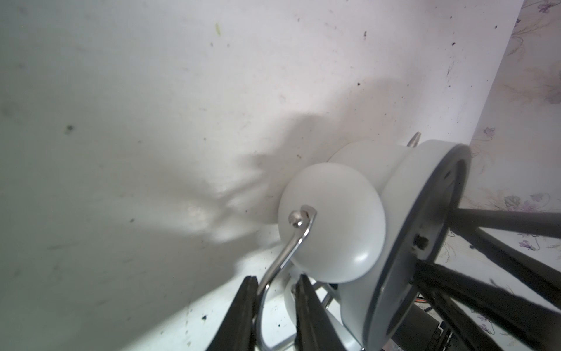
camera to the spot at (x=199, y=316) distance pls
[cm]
9.5 cm

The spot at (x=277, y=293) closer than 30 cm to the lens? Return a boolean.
true

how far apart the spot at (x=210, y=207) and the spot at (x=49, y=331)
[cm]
5.7 cm

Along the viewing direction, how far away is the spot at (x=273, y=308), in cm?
13.0 cm

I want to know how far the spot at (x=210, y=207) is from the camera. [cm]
8.0 cm

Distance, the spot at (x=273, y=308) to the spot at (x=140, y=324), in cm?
7.8 cm

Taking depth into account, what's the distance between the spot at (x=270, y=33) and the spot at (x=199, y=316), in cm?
12.0 cm

